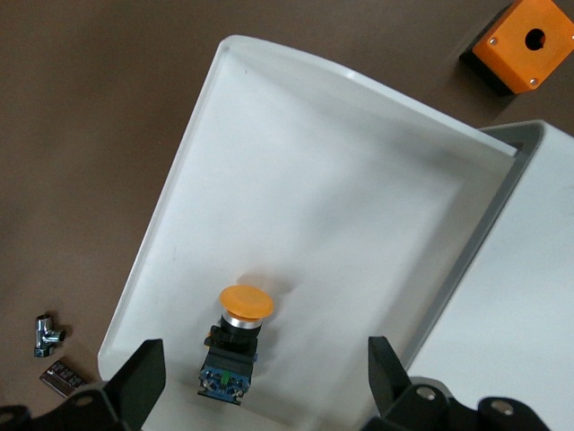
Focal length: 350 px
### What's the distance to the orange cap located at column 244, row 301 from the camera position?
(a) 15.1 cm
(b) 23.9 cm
b

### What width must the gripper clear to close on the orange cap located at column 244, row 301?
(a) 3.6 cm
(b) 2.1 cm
a

